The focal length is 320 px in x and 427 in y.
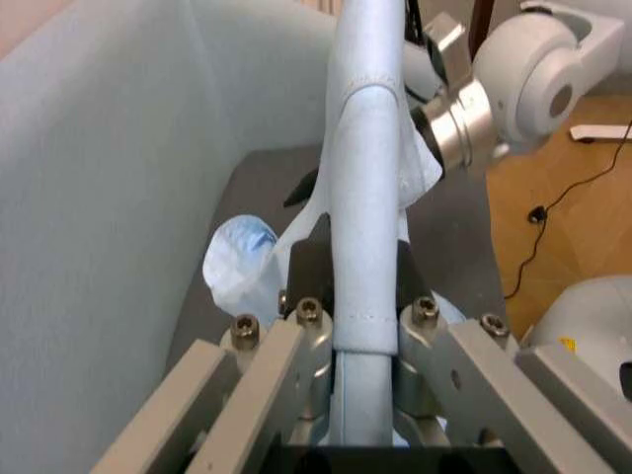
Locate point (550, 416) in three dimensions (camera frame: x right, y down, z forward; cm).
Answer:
(4.6, 2.6, 6.2)

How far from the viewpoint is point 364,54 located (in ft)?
0.367

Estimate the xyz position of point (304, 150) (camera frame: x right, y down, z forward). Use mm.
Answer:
(-21, -167, 815)

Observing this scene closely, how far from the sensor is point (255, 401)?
67mm

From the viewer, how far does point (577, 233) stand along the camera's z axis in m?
1.060

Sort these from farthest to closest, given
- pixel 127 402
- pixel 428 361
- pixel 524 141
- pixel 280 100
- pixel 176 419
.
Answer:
1. pixel 280 100
2. pixel 127 402
3. pixel 524 141
4. pixel 428 361
5. pixel 176 419

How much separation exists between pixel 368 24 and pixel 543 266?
45.49 inches

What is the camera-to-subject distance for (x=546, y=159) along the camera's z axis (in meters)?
1.246

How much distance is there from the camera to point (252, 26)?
67.1 cm

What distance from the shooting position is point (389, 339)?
98 mm

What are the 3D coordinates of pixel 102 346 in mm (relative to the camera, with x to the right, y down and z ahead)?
(-304, 116, 461)

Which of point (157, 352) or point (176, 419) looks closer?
point (176, 419)

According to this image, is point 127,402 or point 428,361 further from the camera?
point 127,402

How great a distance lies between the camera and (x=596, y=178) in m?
1.166

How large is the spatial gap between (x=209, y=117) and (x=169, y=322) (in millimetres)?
357

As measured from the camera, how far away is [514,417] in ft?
0.204

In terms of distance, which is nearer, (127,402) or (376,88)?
(376,88)

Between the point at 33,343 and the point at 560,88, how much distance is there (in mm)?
600

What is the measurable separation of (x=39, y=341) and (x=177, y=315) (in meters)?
0.244

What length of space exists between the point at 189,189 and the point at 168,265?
13.2 centimetres

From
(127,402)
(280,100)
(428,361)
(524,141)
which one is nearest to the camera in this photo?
(428,361)

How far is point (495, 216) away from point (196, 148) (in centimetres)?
100.9

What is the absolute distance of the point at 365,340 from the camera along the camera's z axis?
0.319 ft
